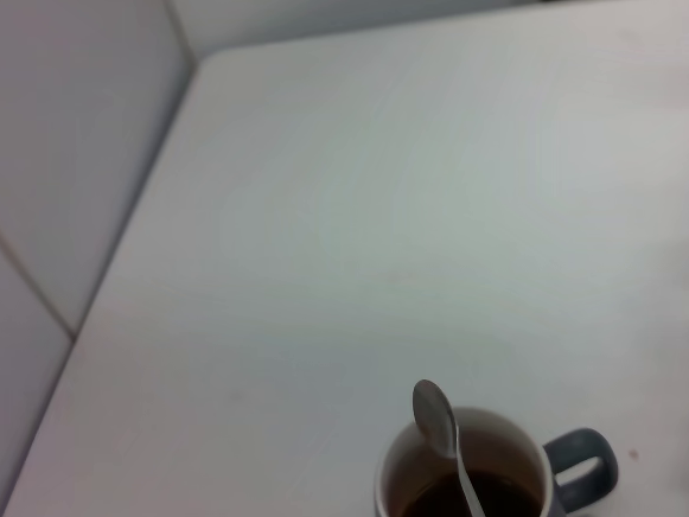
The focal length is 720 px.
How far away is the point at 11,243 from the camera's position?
0.489 m

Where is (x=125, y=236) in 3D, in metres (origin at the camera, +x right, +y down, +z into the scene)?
(-0.192, -0.019, 0.630)

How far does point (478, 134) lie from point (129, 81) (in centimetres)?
32.1

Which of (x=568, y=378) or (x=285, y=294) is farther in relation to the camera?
(x=285, y=294)

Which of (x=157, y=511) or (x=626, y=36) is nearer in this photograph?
(x=157, y=511)

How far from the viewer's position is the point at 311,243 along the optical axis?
0.579 meters

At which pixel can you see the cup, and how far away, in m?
(483,491), 0.391 m

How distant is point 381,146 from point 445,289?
184 mm

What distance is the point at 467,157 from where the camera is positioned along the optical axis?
61.4 centimetres

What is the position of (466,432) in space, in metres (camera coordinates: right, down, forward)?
(0.061, 0.087, 0.366)

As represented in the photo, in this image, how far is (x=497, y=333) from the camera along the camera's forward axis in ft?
1.583

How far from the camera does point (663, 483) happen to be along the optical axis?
1.289 ft

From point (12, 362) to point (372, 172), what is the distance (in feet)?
1.043

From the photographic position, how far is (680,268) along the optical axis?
0.490 metres

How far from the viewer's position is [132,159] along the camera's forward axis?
66.5cm

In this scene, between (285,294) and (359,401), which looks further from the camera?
(285,294)

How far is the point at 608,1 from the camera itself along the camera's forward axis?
0.732 meters

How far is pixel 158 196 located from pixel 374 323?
26.6cm

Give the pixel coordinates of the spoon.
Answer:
(447, 450)
